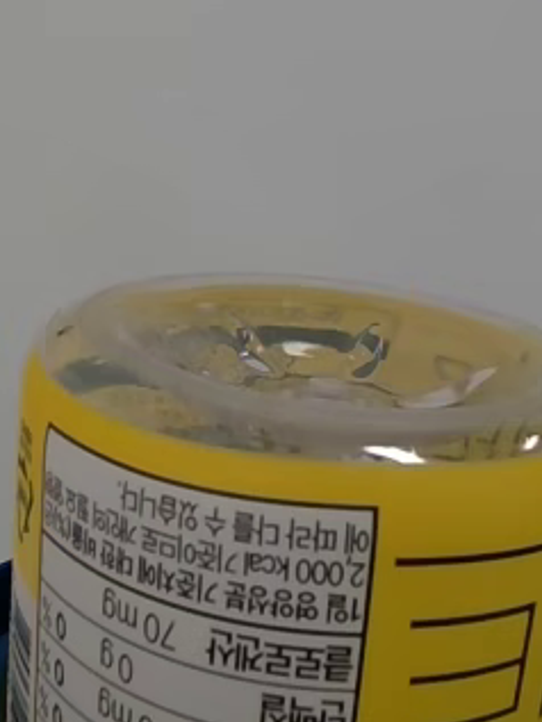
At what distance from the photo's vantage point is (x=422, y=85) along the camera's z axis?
1.251ft

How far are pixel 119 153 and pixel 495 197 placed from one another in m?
0.199

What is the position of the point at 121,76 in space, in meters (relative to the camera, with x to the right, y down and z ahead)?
(-0.052, -0.099, 0.302)

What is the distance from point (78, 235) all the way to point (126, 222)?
0.019 meters

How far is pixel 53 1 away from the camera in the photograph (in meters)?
0.282

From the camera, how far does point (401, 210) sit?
1.293ft

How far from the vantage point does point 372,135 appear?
37.3cm

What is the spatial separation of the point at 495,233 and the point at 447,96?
7.6 cm

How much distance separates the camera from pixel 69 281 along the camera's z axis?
1.021 ft

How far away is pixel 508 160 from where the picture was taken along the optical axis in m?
0.424

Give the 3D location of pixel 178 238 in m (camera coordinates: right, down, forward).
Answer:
(-0.034, -0.046, 0.332)

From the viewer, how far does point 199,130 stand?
0.324 meters

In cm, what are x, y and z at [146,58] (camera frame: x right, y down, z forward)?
(-4.4, -10.7, 30.5)

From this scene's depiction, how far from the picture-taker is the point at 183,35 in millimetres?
311

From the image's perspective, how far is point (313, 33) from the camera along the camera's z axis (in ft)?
1.122
